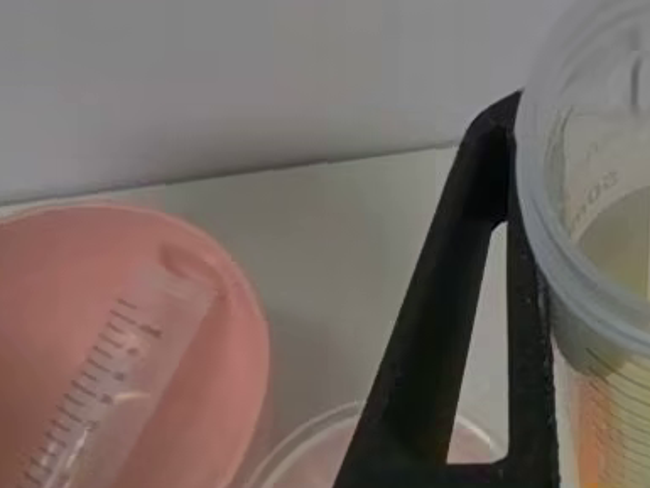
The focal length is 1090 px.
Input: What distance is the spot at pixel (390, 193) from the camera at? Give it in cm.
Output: 49.2
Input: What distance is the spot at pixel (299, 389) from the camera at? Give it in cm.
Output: 44.9
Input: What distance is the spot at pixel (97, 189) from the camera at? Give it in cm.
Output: 52.3
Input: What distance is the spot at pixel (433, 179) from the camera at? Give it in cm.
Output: 49.2
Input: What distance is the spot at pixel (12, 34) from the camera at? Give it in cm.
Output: 44.2
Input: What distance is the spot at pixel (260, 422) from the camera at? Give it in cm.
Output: 36.0
